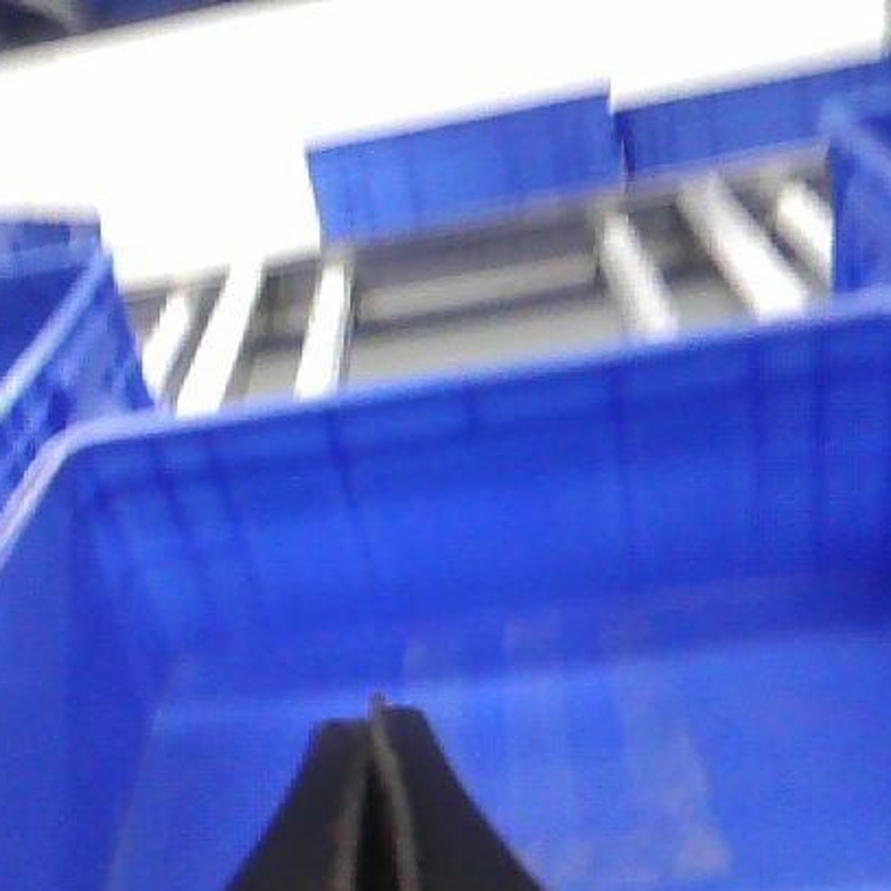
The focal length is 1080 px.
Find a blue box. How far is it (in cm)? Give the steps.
Pixel: (452, 174)
Endpoints: (317, 198), (616, 141)
Apparent size = √((616 - 317)² + (198 - 141)²) = 304 px
Physical size ≈ 42.2 cm
Distance = focal length · physical size / apparent size = 1080 · 42.2 / 304 = 149.9 cm
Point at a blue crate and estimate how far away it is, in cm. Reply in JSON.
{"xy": [710, 596], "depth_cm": 58.5}
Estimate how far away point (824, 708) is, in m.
0.513
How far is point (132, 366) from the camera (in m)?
0.838
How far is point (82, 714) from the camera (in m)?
0.513
